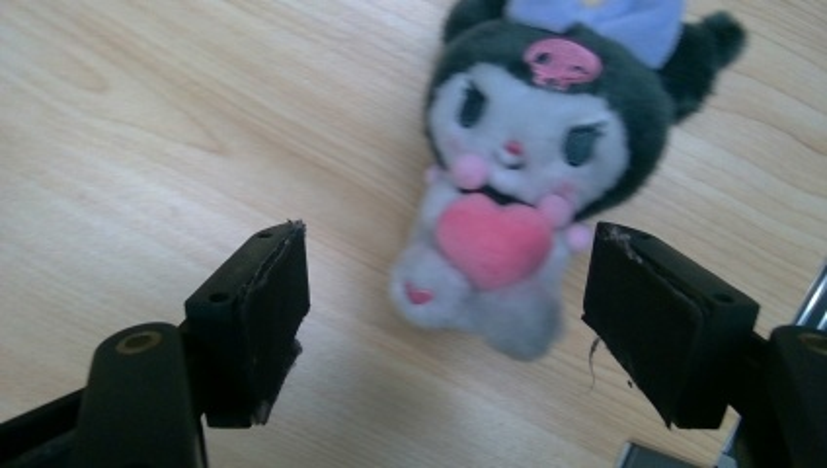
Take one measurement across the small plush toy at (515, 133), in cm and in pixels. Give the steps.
True size ≈ 6.2 cm
Edge pixels: (432, 80), (621, 201)
Size in pixels = √((621 − 432)² + (201 − 80)²) = 224 px
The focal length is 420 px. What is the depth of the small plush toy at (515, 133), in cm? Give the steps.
Depth = focal length × true size / size in pixels = 420 × 6.2 / 224 = 11.6 cm
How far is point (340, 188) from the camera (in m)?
0.158
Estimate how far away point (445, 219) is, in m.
0.116
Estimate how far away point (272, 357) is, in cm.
7.9
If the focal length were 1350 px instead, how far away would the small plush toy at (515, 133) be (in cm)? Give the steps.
Depth = focal length × true size / size in pixels = 1350 × 6.2 / 224 = 37.4 cm
